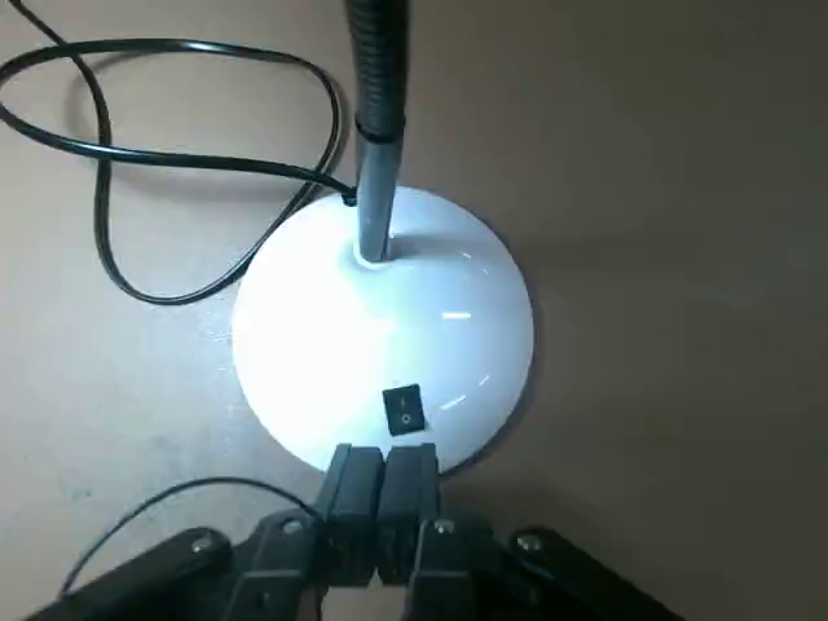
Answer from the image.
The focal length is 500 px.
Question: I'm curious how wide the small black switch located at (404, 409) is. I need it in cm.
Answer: About 1.5 cm.

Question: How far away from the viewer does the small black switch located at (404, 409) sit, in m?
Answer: About 0.210 m.

